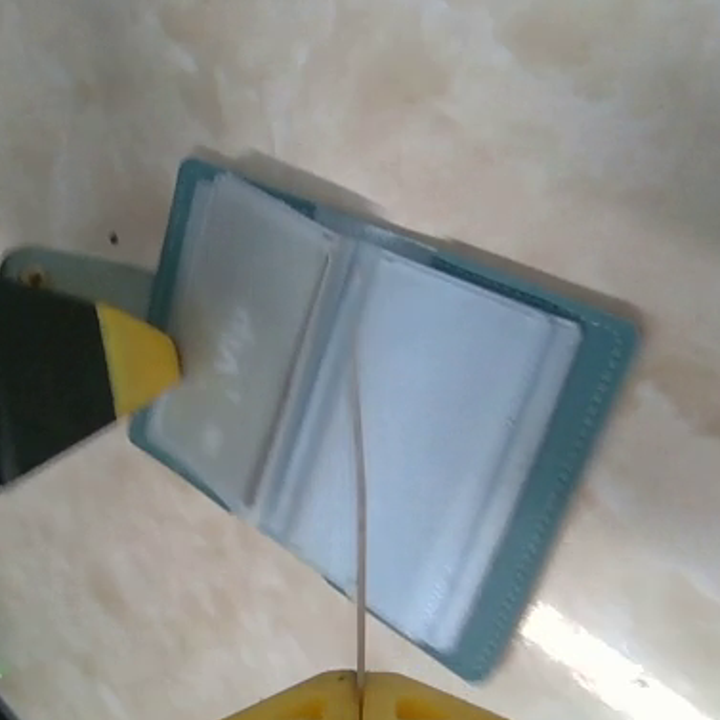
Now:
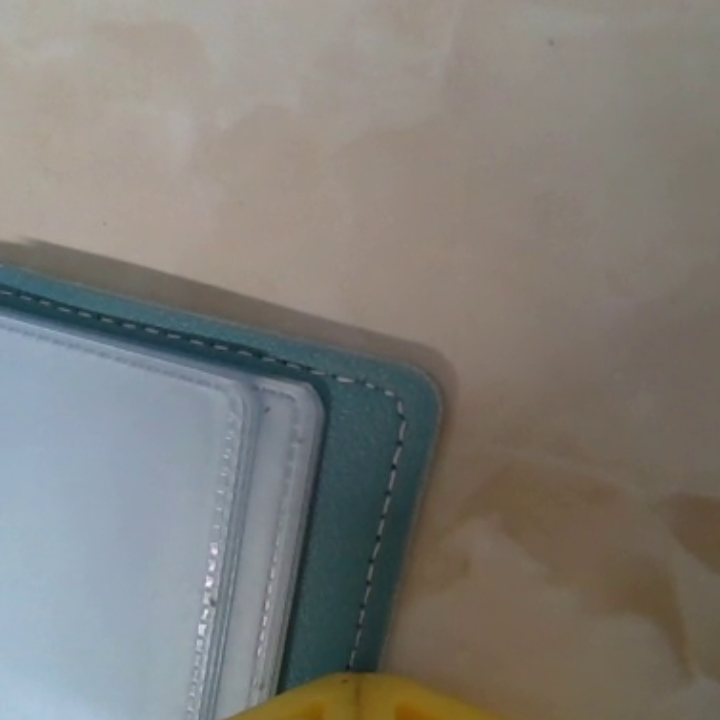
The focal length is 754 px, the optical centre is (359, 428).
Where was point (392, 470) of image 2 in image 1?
[607, 349]
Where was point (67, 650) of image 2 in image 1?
[418, 422]
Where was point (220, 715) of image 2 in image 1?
[491, 465]
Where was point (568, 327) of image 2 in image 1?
[707, 290]
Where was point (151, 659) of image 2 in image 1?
[462, 431]
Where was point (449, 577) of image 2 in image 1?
[625, 408]
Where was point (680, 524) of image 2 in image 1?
out of view
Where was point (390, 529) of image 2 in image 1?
[600, 379]
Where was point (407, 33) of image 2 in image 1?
[657, 145]
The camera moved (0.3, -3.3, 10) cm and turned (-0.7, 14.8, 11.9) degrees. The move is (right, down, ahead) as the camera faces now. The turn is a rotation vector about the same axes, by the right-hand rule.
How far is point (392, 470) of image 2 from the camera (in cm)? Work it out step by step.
In image 1: (607, 349)
Lens distortion: small
Corrected for the turn = (607, 349) rotated by (0.7, -14.8, -11.9) degrees = (384, 316)
Shift in y = 316 - 470 = -154 px
Pixels from centre = 316 - 428 = -112 px
Depth = (focal length * move down - pixels from centre * move ahead) / shift = (754 * (-3.3) - (-112) * 10) / (-154) = (-2488.2 - (-1120)) / (-154) = -1368.2 / (-154) = 8.9 cm
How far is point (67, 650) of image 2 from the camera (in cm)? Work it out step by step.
In image 1: (418, 422)
Lens distortion: small
Corrected for the turn = (418, 422) rotated by (0.7, -14.8, -11.9) degrees = (220, 421)
Shift in y = 421 - 650 = -229 px
Pixels from centre = 421 - 428 = -7 px
Depth = (focal length * move down - pixels from centre * move ahead) / shift = (754 * (-3.3) - (-7) * 10) / (-229) = (-2488.2 - (-70)) / (-229) = -2418.2 / (-229) = 10.6 cm
